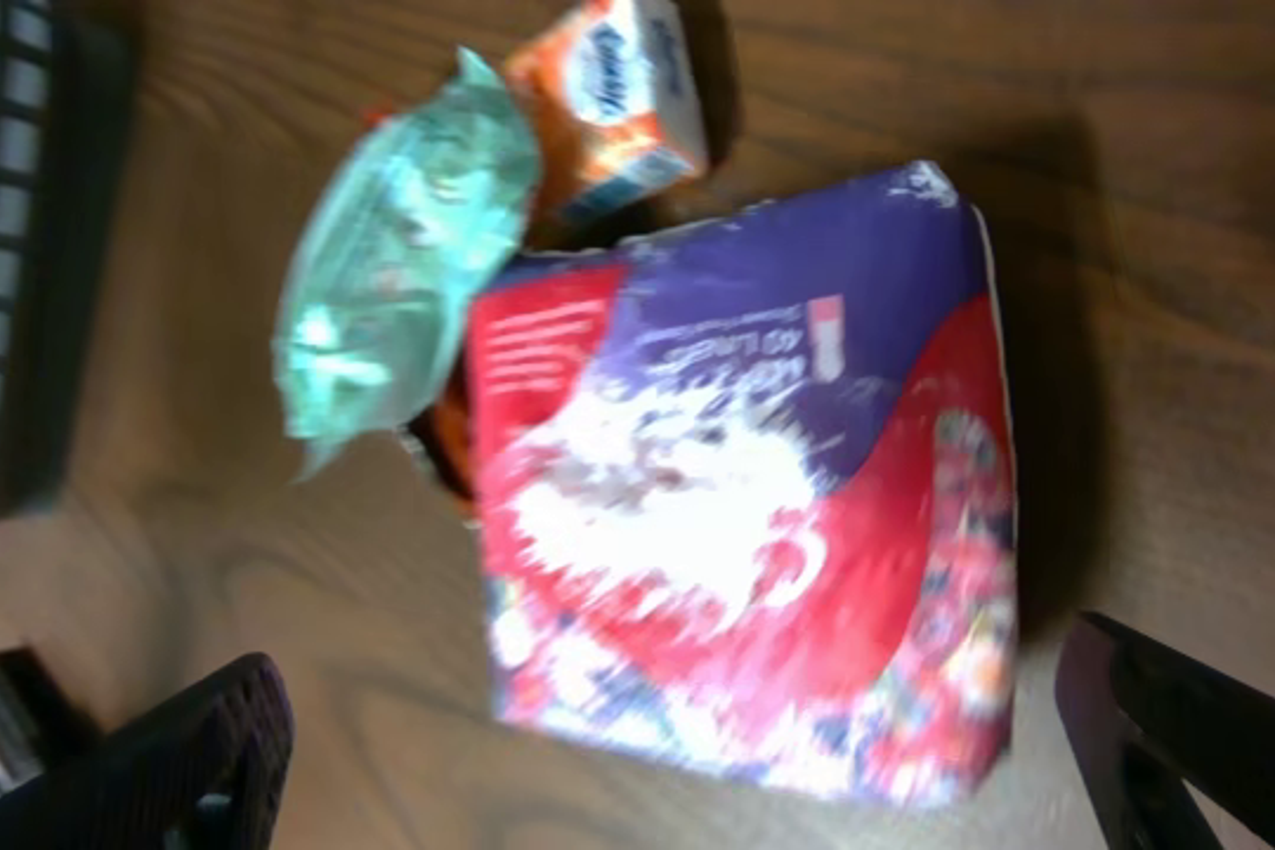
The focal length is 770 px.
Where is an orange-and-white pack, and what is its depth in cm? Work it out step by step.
Location: (600, 74)
Edges: (535, 124), (693, 85)
Apparent span = √((693 - 535)² + (124 - 85)²) = 163 px
True span ≈ 4.5 cm
Distance = focal length × true span / apparent span = 770 × 4.5 / 163 = 21.3 cm
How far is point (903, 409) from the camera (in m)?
0.137
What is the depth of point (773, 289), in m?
0.150
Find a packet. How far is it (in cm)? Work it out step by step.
Location: (742, 437)
Edges: (723, 220), (772, 787)
Apparent span = √((772 - 723)² + (787 - 220)²) = 569 px
True span ≈ 11.6 cm
Distance = focal length × true span / apparent span = 770 × 11.6 / 569 = 15.7 cm
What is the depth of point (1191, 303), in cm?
15.7
